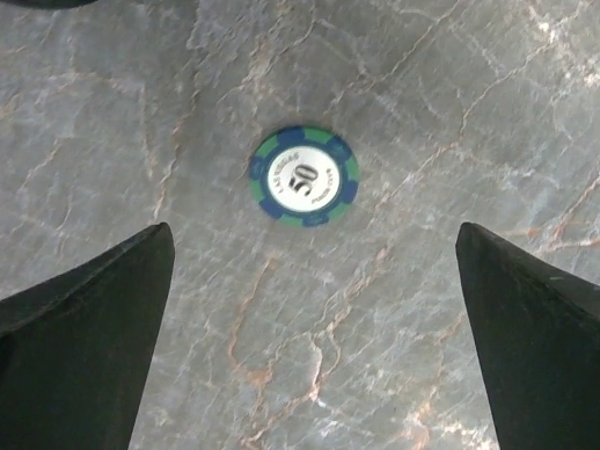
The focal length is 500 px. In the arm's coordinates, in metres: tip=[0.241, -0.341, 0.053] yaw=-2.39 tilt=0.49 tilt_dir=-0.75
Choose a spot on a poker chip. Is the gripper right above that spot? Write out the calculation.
Poker chip: at (304, 172)
Spot straight below the gripper: (318, 183)
Gap right in the image ≈ -0.005 m
Gap up in the image ≈ 0.005 m
Image right, in the arm's axes = (cos(yaw), sin(yaw)) = (cos(-2.39), sin(-2.39)) = (-0.731, -0.683)
Image up, in the arm's axes = (-sin(yaw), cos(yaw)) = (0.683, -0.731)
Move = gap right × image right + gap up × image up = -0.005 × (-0.731, -0.683) + 0.005 × (0.683, -0.731) = (0.007, 0.000) m
Target = tip + move = (0.241, -0.341) + (0.007, 0.000) = (0.248, -0.341) m
Length of the move = √(0.007² + 0.000²) = 0.007 m
Lined up (within 0.02 m)? 0.007 < 0.02, so yes
